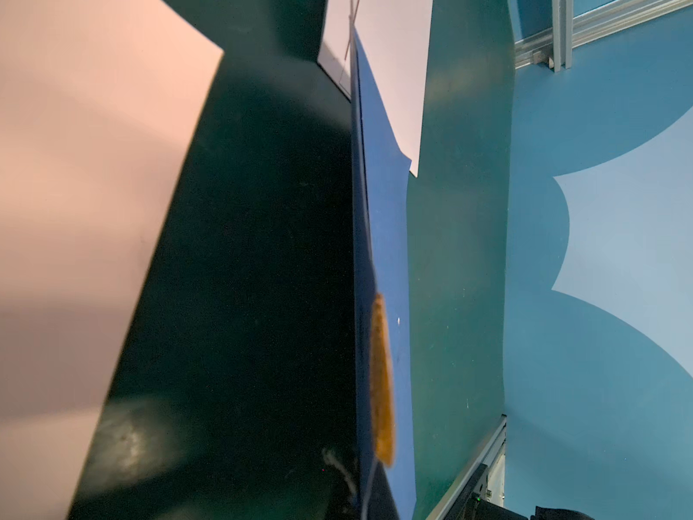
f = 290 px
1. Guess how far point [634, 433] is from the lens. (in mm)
433mm
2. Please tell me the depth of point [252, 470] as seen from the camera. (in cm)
10.6cm
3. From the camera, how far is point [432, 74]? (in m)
0.247m
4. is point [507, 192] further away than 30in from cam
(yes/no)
No
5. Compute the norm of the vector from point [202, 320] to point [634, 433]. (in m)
0.667m
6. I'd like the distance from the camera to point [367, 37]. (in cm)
16.9cm
